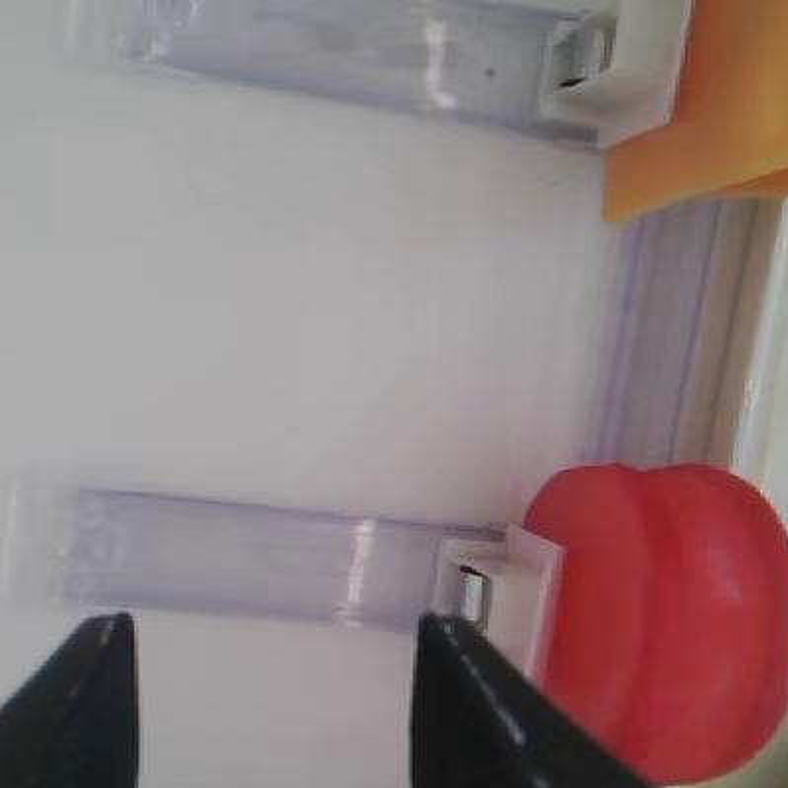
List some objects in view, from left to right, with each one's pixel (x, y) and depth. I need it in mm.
1. clear plastic strip: [91, 548]; 277 mm
2. clear plastic strip: [476, 62]; 280 mm
3. white plastic clip: [510, 593]; 253 mm
4. white plastic clip: [615, 70]; 246 mm

